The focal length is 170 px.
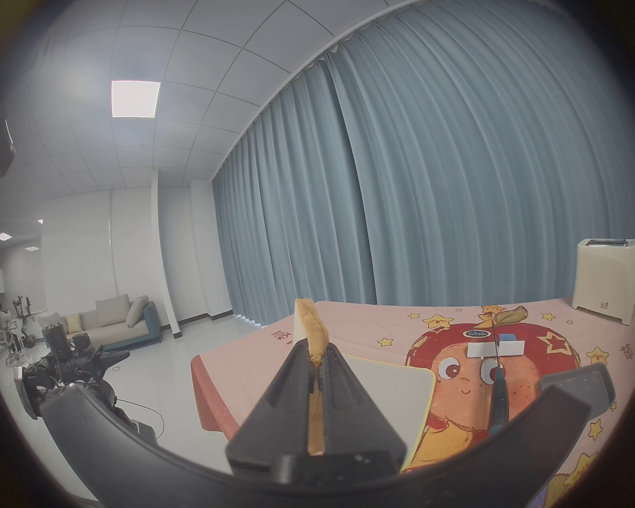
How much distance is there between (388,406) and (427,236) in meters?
0.943

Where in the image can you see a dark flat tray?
[582, 386]

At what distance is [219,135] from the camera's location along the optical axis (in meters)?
2.011

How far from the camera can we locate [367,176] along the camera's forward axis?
41.06 inches

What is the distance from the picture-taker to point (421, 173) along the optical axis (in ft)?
2.730

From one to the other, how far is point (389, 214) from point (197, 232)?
3431 mm

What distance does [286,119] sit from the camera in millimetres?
1510

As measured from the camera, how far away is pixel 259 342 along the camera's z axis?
0.479 meters

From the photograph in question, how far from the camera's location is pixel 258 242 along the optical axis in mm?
2104

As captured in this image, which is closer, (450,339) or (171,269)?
(450,339)

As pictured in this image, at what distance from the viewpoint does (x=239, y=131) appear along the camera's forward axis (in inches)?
81.88

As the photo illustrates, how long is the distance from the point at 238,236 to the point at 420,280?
8.052 ft

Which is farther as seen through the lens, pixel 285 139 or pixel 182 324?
pixel 182 324

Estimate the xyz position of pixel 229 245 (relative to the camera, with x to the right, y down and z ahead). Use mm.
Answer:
(-1512, -144, 2810)

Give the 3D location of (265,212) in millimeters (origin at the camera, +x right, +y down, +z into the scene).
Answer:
(-588, -475, 1917)

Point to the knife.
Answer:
(497,394)

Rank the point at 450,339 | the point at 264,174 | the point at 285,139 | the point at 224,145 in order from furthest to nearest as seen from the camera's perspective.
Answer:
the point at 224,145 > the point at 264,174 > the point at 285,139 > the point at 450,339

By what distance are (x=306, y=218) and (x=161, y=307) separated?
3.247m

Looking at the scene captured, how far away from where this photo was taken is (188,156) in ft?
7.266
